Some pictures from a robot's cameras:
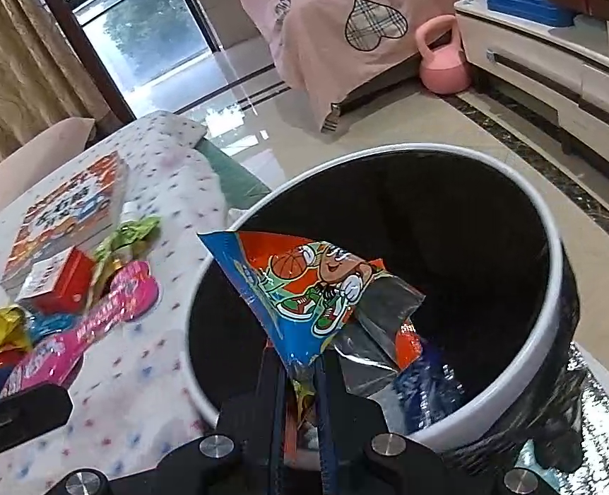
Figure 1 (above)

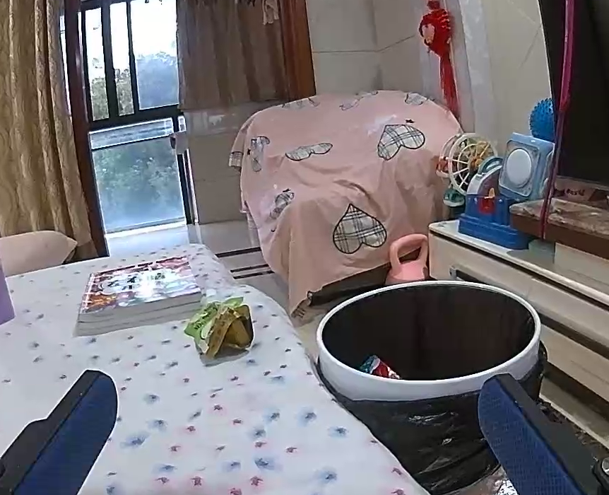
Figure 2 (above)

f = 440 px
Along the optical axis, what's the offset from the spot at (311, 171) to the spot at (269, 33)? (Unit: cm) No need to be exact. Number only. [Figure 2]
156
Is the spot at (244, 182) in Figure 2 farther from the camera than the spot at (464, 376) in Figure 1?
Yep
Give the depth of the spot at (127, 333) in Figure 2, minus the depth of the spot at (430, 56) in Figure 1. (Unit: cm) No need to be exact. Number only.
-82
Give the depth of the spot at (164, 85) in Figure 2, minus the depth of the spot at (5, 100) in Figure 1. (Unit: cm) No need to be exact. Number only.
175
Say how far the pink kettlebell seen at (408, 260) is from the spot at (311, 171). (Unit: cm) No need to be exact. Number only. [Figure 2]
54
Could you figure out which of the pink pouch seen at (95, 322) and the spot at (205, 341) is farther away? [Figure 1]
spot at (205, 341)
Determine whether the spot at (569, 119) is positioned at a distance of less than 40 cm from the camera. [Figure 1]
Nope
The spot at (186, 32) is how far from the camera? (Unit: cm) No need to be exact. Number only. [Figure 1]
334
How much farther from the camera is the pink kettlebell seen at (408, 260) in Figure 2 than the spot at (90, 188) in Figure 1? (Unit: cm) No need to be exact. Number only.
122
